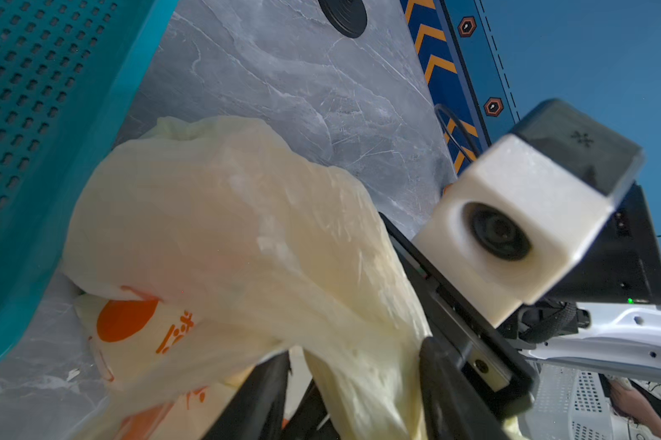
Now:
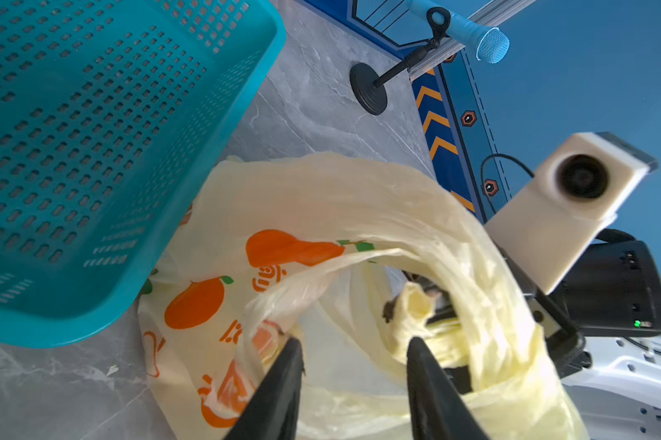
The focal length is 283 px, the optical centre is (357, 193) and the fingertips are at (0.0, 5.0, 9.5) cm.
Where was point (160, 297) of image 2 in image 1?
[91, 303]
